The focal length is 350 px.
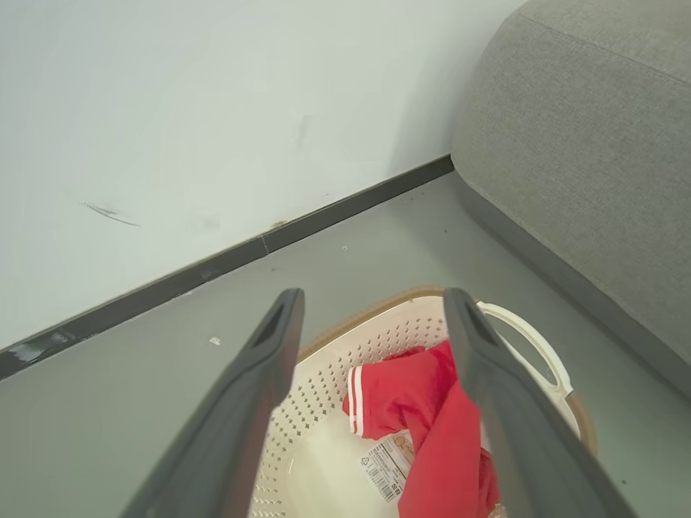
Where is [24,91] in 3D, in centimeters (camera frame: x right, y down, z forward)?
(-28.3, -14.7, 31.6)

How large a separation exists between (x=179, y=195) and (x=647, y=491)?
0.64m

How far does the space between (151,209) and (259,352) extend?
43.8 cm

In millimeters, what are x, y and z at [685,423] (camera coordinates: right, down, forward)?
(411, 202, 375)

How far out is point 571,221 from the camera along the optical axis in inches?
14.67

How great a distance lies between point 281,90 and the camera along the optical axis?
0.42 meters

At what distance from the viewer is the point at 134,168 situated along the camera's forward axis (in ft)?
1.34

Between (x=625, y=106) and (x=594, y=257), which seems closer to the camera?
(x=625, y=106)

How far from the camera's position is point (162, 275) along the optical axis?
53.2cm

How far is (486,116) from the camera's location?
42.6cm

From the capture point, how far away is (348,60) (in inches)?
17.07

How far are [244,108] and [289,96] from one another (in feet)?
0.19

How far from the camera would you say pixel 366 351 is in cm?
38.2

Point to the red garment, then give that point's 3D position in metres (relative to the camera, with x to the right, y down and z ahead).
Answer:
[425, 411], at (0.076, 0.143, 0.327)

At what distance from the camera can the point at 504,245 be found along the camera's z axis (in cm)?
56.8

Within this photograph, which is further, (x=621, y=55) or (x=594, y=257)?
(x=594, y=257)

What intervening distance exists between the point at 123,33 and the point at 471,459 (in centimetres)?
47.8
